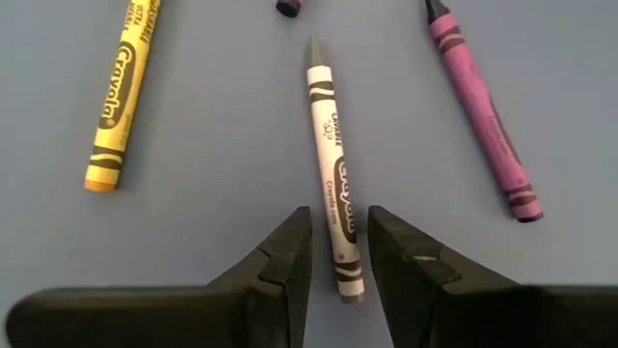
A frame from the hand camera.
| viewer distance to the point at x=328, y=38 | 114 millimetres |
| camera range gap the point at x=526, y=115 over the point at x=415, y=279 | 49 millimetres |
| the point at x=24, y=125 distance from lens | 105 millimetres |
